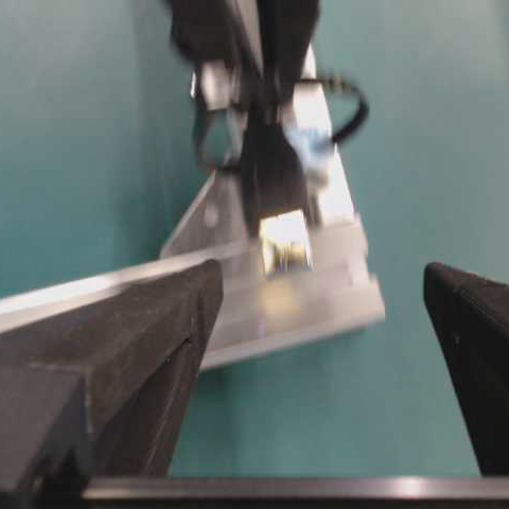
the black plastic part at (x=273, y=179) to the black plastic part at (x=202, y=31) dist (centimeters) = 4
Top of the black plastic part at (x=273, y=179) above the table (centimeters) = 6
